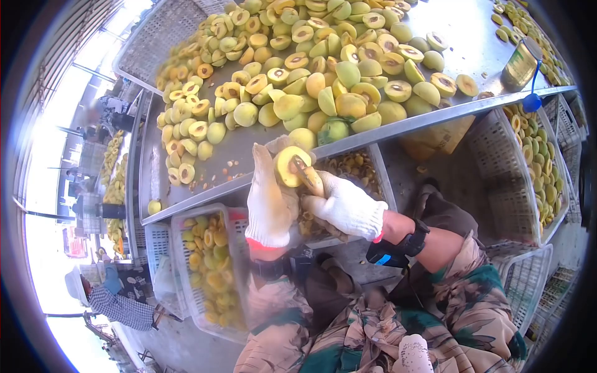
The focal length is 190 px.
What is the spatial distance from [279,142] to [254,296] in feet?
0.794

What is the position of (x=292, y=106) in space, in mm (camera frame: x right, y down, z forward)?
(-21, -149, 349)

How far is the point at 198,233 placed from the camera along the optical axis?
671 millimetres

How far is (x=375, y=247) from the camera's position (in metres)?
0.255

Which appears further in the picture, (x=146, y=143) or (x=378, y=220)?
(x=146, y=143)

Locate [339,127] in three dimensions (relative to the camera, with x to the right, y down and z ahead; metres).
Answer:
(0.065, -0.100, 0.325)

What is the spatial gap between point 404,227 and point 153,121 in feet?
3.131

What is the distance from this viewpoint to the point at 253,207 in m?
0.247

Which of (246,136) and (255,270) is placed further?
(246,136)

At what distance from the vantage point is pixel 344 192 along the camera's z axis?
24.1 cm

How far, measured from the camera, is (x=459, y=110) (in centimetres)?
23.9

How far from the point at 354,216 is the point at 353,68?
0.274 meters

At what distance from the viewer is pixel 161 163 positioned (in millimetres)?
576

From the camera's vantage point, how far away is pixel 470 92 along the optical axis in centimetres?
25.6

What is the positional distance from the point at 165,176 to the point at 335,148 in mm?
595

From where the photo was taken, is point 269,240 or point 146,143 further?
point 146,143

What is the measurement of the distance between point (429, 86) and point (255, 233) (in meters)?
0.395

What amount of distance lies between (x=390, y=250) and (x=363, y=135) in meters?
0.186

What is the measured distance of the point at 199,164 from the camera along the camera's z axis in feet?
1.630

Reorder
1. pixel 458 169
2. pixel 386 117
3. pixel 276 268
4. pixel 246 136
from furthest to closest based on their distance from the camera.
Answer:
pixel 458 169, pixel 246 136, pixel 386 117, pixel 276 268

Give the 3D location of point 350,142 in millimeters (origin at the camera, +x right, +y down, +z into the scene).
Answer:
(78, -68, 305)

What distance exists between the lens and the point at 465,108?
23.6 cm

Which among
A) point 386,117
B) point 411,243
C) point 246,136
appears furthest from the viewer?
point 246,136
